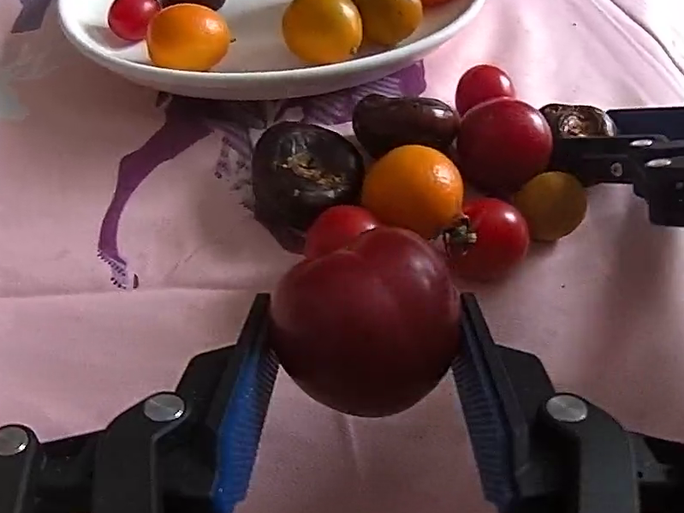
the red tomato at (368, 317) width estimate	0.040 m
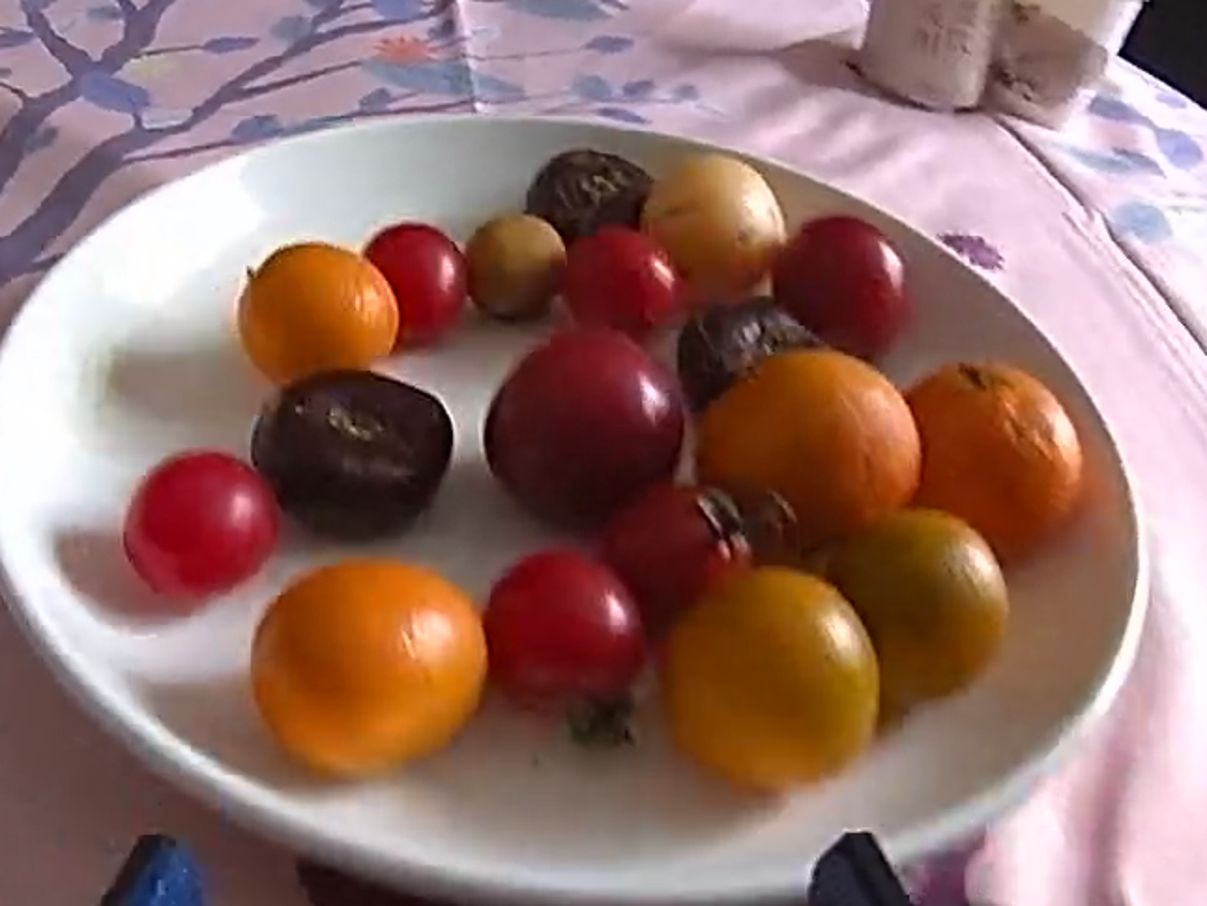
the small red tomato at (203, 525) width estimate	0.030 m
